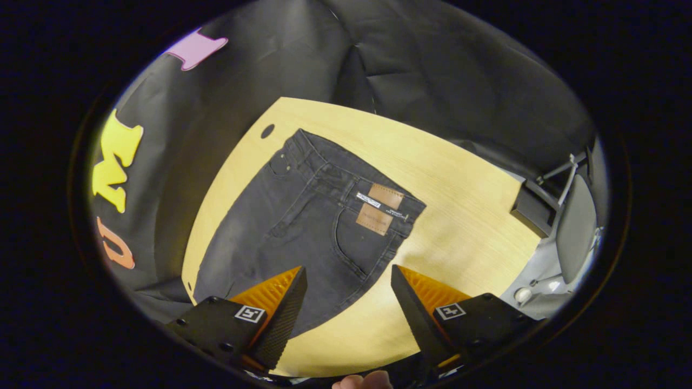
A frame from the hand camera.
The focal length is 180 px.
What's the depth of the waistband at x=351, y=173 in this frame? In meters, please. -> 0.236 meters.
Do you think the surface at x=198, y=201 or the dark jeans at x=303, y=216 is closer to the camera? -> The dark jeans at x=303, y=216.
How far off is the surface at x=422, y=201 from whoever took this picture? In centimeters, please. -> 20.3 centimeters.
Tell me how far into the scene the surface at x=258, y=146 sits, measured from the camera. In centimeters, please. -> 40.8 centimeters.
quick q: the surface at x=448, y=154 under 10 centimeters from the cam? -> No.
